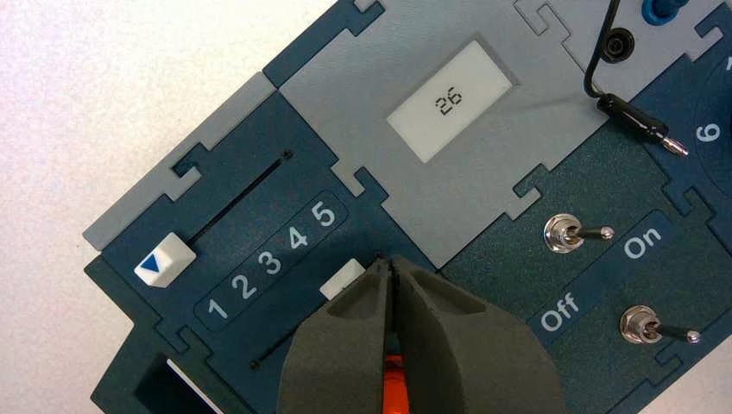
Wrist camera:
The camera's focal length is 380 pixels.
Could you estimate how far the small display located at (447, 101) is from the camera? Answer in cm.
15.3 cm or so.
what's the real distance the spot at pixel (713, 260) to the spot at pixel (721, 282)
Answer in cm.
~1.0 cm
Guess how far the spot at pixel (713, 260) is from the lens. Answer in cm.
Maybe 16.0 cm.
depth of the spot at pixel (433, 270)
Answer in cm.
Around 15.7 cm.
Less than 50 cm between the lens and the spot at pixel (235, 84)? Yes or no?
yes
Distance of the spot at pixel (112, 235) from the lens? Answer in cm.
Maybe 15.1 cm.
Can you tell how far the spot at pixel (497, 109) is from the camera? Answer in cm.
The camera is 15.3 cm from the spot at pixel (497, 109).
